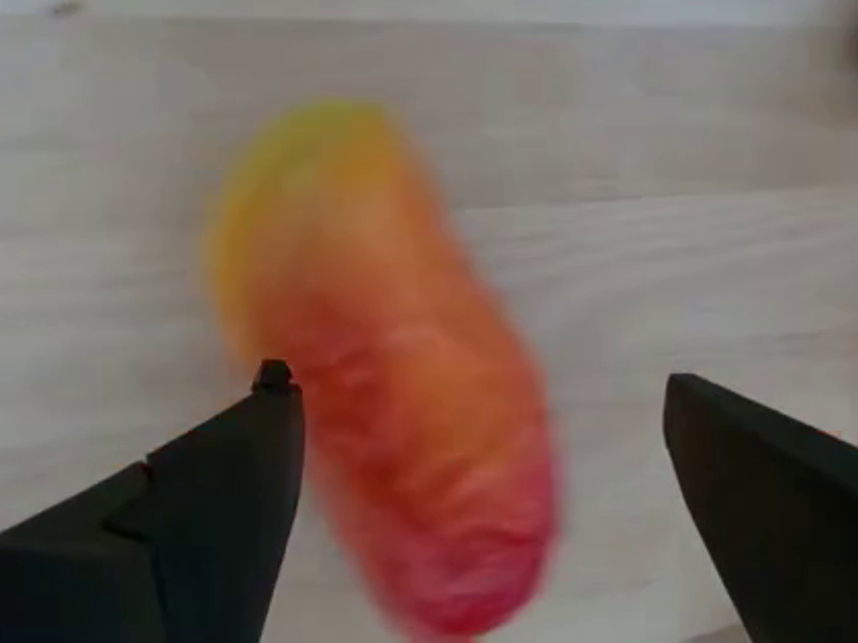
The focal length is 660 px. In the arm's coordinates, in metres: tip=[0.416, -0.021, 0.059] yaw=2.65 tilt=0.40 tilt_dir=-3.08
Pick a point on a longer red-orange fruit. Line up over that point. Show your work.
Longer red-orange fruit: pixel (399, 460)
Where the gripper would land: (451, 375)
Error right in the image ≈ -0.010 m
Error up in the image ≈ -0.015 m
Image right, in the arm's axes = (cos(yaw), sin(yaw)) = (cos(2.65), sin(2.65)) = (-0.882, 0.472)
Image up, in the arm's axes = (-sin(yaw), cos(yaw)) = (-0.472, -0.882)
Move = error right × image right + error up × image up = -0.010 × (-0.882, 0.472) + (-0.015) × (-0.472, -0.882) = (0.016, 0.009) m
New position = tip + move = (0.416, -0.021) + (0.016, 0.009) = (0.432, -0.012) m
Distance to move = √(0.016² + 0.009²) = 0.018 m
Lined up to begin with (within 0.02 m)? 0.018 < 0.02, so yes
